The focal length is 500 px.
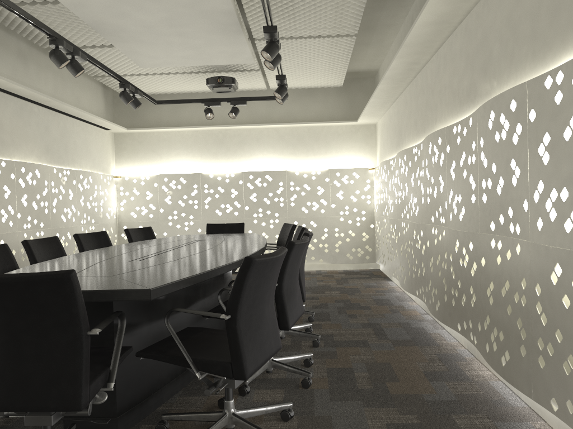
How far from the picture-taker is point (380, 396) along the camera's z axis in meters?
2.38

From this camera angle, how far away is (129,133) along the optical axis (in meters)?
7.05

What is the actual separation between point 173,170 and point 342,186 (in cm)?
238

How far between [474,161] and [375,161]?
427 cm

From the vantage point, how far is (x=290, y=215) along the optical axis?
6824mm

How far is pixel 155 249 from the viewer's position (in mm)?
3379

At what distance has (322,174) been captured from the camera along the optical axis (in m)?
6.81

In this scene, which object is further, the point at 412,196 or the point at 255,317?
the point at 412,196

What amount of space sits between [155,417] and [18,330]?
0.91 m

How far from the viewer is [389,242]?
5556 millimetres

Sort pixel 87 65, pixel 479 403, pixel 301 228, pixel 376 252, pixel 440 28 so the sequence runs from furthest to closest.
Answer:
pixel 376 252
pixel 87 65
pixel 301 228
pixel 440 28
pixel 479 403

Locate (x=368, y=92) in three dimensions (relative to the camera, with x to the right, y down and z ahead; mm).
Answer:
(1138, -1697, 6887)

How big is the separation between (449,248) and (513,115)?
125cm

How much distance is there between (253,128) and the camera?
694 cm

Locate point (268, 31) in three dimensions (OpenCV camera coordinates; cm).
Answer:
(-11, -115, 311)

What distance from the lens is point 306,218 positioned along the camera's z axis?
6799mm

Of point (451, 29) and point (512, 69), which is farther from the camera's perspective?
point (451, 29)

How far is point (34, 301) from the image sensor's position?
1.51 meters

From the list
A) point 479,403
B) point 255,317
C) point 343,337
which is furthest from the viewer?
point 343,337

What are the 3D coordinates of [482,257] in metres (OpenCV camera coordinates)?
(1.02, 0.22, 2.59)

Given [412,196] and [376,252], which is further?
[376,252]

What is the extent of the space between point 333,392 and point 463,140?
160cm

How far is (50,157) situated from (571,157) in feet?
16.5
